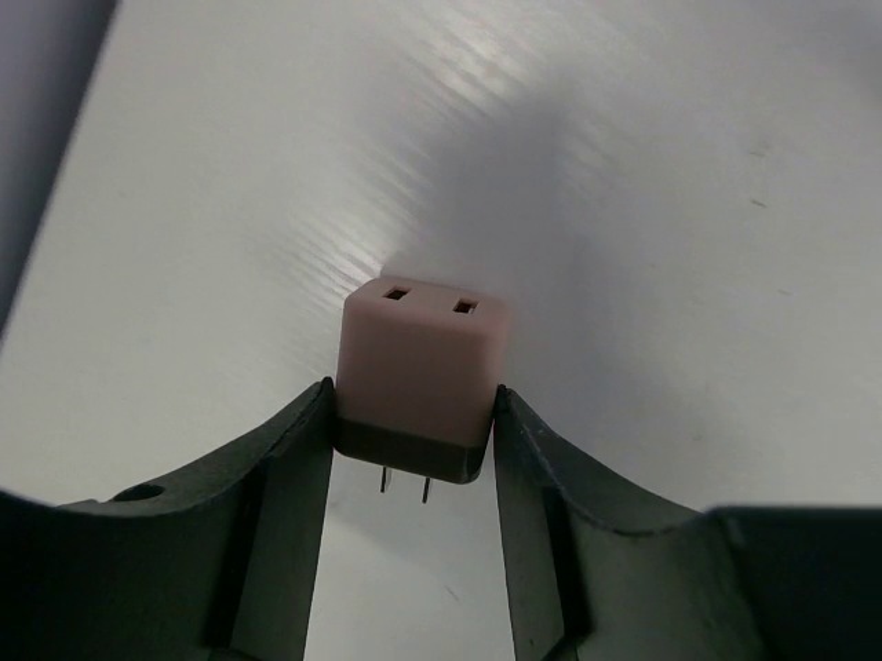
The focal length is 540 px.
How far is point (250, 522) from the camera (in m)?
0.078
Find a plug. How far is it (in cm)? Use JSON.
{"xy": [421, 343], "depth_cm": 12.8}
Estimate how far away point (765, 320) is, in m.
0.146
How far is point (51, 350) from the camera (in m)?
0.178
